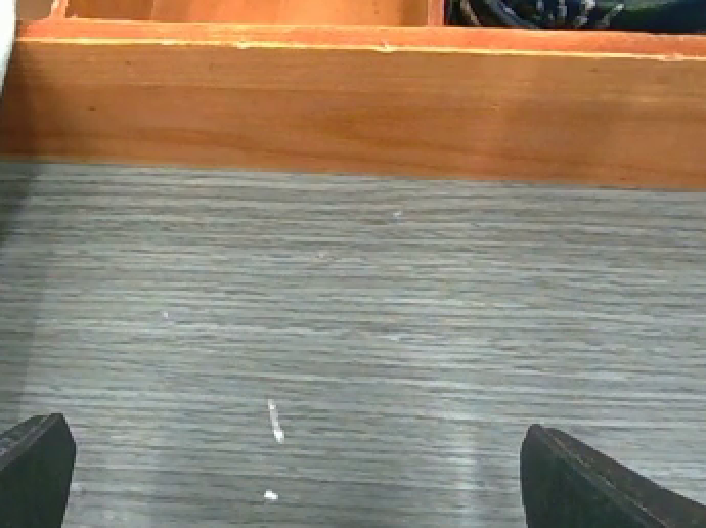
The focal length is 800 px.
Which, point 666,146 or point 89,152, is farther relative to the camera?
point 89,152

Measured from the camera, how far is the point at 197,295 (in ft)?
0.667

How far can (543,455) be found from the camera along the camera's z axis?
13.7 cm

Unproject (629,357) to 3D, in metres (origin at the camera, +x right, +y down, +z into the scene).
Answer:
(0.066, 0.022, 0.193)

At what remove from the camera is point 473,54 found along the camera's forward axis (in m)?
0.176

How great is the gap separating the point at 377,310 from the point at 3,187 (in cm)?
11.0

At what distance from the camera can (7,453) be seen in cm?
11.6

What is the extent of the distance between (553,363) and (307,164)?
0.267 ft

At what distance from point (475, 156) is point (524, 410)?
6.5cm

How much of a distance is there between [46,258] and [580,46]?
0.459 ft

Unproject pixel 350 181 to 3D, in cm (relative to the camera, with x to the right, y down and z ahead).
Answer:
(-0.1, -2.2, 21.8)

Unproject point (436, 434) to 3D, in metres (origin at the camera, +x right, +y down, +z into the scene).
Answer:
(0.019, 0.040, 0.185)

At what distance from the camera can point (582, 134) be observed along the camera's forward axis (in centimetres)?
19.6

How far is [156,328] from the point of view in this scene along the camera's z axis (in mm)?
199

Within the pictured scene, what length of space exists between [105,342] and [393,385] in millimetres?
73

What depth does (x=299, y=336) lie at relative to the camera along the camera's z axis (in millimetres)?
197

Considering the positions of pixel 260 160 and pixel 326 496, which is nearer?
pixel 326 496

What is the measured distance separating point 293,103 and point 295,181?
28 mm

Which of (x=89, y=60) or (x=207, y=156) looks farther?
(x=207, y=156)

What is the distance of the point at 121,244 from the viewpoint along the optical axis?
8.29 inches

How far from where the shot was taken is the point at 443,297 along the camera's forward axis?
7.93 inches
